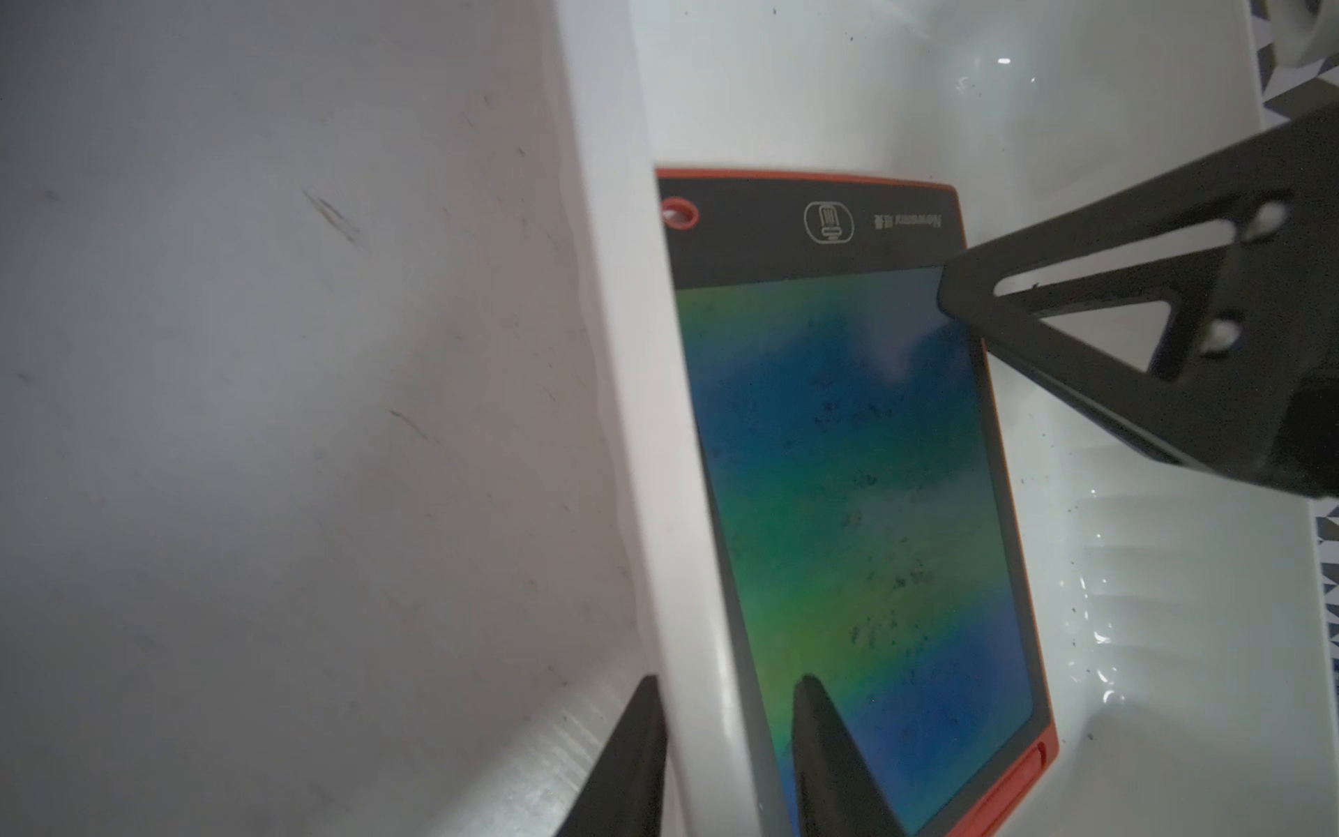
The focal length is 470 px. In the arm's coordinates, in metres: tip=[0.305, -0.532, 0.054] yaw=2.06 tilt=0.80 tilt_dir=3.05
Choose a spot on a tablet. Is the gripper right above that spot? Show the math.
Tablet: at (844, 402)
Spot straight below the gripper: (702, 708)
Gap right in the image ≈ 0.045 m
Gap up in the image ≈ 0.066 m
Image right, in the arm's axes = (cos(yaw), sin(yaw)) = (cos(2.06), sin(2.06)) = (-0.470, 0.883)
Image up, in the arm's axes = (-sin(yaw), cos(yaw)) = (-0.883, -0.470)
Move = gap right × image right + gap up × image up = 0.045 × (-0.470, 0.883) + 0.066 × (-0.883, -0.470) = (-0.079, 0.009) m
Goal = tip + move = (0.305, -0.532) + (-0.079, 0.009) = (0.226, -0.523) m
Distance to move = √((-0.079)² + 0.009²) = 0.080 m
Lined up (within 0.02 m)? 0.080 ≥ 0.02, so no
